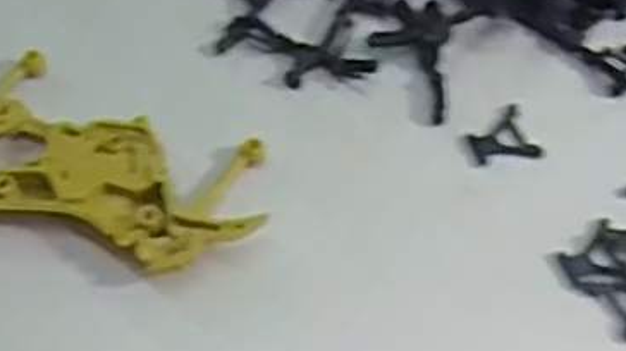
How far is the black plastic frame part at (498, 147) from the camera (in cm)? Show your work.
Endpoints: (465, 141), (518, 110)
Real size ≈ 2.0 cm
Apparent size = √((518 - 465)² + (141 - 110)²) = 61 px
Focal length ≈ 1030 px
Depth = focal length × real size / apparent size = 1030 × 2.0 / 61 = 33.8 cm
